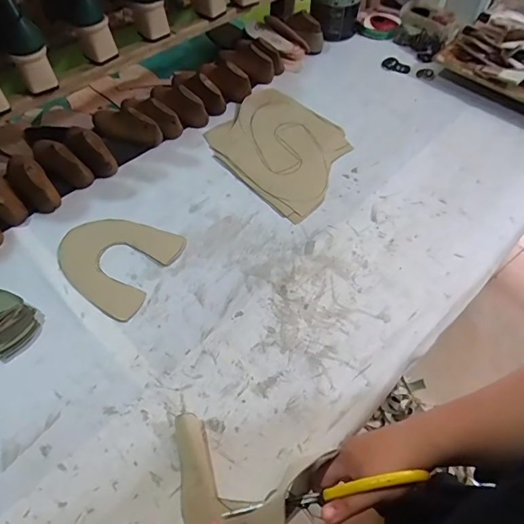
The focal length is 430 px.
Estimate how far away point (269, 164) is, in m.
0.762
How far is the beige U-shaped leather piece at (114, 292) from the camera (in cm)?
63.5
